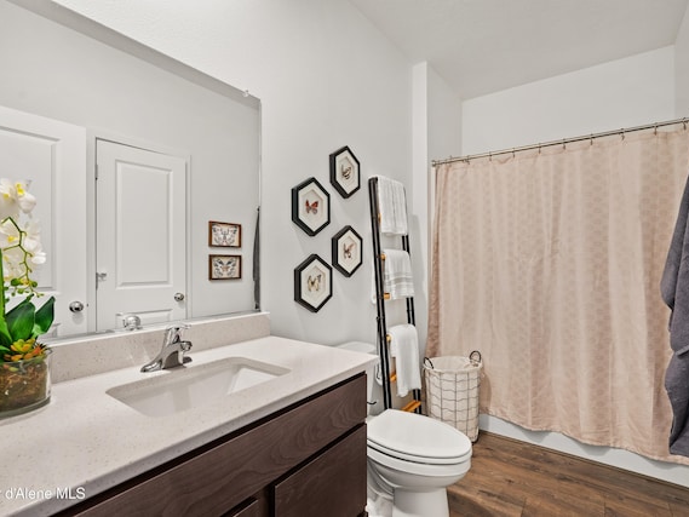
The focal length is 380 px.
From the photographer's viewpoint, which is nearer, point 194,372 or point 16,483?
point 16,483

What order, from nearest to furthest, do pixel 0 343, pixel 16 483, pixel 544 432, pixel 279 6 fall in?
pixel 16 483 → pixel 0 343 → pixel 279 6 → pixel 544 432

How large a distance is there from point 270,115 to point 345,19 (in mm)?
882

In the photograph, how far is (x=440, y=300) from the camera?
265 cm

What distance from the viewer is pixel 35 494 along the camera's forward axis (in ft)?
1.60

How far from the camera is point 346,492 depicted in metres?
1.04

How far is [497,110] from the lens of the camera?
302cm

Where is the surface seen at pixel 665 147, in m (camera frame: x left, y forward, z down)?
(-1.67, 1.94, -0.58)

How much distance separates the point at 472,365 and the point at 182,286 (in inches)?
75.1

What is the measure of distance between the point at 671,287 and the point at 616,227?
45cm

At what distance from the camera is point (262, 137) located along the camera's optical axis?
1.50 metres

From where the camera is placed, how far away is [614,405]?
6.77 ft

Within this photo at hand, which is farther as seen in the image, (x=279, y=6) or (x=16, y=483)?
(x=279, y=6)

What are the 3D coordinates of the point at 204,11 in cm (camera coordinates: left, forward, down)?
(48, 130, -85)

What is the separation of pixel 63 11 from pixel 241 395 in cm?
107

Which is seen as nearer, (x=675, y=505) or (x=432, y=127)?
(x=675, y=505)

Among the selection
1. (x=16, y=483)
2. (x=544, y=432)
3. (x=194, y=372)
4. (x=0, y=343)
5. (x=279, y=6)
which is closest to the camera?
(x=16, y=483)

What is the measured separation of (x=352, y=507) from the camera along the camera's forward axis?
3.50 feet

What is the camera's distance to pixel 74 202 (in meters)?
0.97

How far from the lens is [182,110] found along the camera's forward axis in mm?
1232

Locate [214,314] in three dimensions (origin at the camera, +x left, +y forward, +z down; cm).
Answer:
(45, 133, 20)

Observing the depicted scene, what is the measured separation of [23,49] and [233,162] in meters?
0.62

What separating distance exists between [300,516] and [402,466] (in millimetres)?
652
